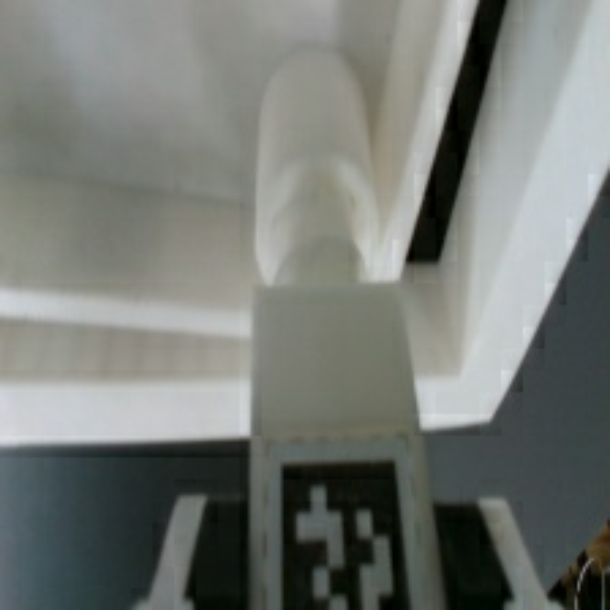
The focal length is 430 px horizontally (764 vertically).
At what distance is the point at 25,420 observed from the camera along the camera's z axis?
145mm

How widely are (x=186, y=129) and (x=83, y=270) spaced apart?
3.7 centimetres

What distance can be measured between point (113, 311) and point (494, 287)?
0.113 meters

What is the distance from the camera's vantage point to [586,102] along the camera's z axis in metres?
0.102

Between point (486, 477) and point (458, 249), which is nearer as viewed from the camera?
point (458, 249)

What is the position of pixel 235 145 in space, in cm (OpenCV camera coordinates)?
(-2.3, -2.7, 13.3)

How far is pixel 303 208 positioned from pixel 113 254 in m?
0.067

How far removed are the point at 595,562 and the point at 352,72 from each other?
1947 mm

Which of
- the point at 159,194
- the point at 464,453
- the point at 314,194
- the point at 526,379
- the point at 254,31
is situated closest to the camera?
the point at 314,194

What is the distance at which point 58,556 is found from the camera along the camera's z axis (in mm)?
265

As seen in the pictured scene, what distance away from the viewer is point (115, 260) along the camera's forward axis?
12.8 cm

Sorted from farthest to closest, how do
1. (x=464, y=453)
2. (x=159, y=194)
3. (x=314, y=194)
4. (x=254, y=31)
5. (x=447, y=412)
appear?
(x=464, y=453), (x=447, y=412), (x=159, y=194), (x=254, y=31), (x=314, y=194)

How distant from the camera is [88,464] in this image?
0.219 meters

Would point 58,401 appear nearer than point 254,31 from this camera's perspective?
No

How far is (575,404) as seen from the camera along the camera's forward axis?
8.83 inches

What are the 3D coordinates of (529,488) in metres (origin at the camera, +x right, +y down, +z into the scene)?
(0.136, 0.065, 0.267)

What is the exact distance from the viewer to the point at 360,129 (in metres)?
0.114

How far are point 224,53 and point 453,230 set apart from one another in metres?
0.088

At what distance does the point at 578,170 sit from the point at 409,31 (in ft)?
0.159

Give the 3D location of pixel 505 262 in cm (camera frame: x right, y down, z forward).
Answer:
(5.7, -0.6, 12.6)

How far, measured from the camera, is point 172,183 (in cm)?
13.8

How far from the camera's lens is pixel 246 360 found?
0.481 ft

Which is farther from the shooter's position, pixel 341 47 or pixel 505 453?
pixel 505 453
